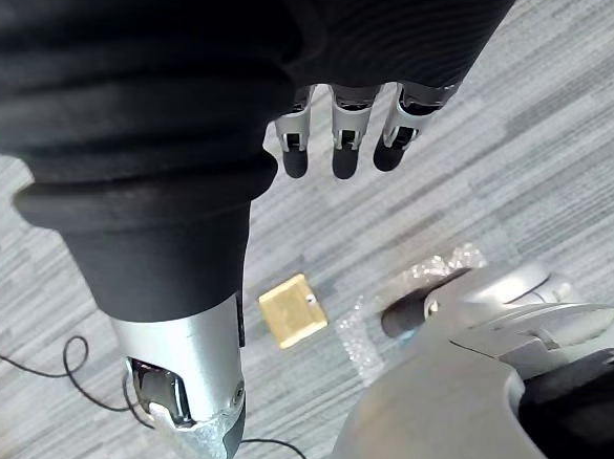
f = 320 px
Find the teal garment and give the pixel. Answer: I can't answer that: there isn't a teal garment in the photo.
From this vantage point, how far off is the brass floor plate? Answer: 645 mm
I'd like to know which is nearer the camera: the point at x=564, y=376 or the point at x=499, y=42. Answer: the point at x=564, y=376
